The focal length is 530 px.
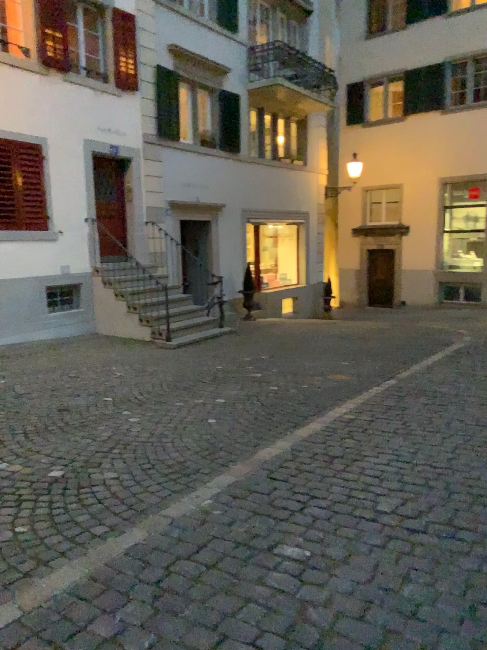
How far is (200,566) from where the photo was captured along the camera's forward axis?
8.20 feet

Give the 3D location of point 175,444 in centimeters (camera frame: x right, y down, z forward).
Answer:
(-54, 100, 425)

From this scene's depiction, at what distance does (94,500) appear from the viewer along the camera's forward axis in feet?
10.5

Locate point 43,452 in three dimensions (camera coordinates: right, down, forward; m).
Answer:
(-1.48, 1.00, 3.98)

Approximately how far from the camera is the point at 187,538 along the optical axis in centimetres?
276

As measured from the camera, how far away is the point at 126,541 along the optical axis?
273 cm

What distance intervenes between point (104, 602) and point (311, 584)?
89 centimetres

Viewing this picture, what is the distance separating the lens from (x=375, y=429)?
4.57m

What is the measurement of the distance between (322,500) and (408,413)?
208cm

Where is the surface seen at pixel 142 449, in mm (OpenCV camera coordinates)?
(-771, 1009, 4105)

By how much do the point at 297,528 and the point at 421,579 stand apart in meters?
0.70

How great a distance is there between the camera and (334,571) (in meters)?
2.44

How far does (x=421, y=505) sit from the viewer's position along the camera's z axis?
3105 mm

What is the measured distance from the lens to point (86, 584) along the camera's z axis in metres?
2.37

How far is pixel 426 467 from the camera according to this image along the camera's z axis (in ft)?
12.1
